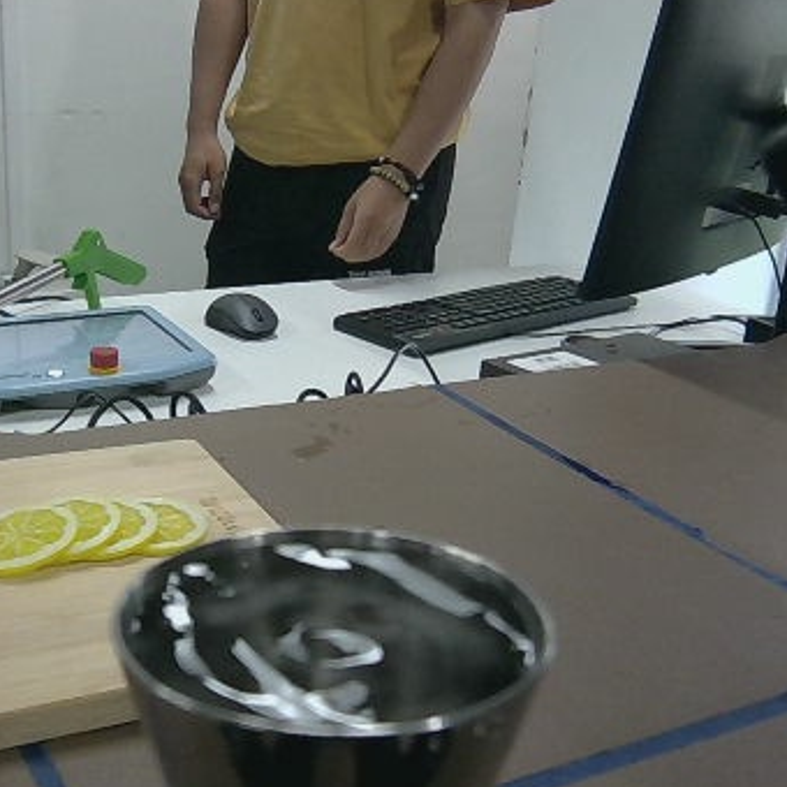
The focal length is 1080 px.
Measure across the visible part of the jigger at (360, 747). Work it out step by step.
Real span ≈ 4.4 cm
Endpoints: (153, 747), (508, 747)
Apparent span = 508 − 153 = 355 px
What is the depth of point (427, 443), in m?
0.726
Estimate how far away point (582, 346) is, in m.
1.086
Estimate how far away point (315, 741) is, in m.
0.123
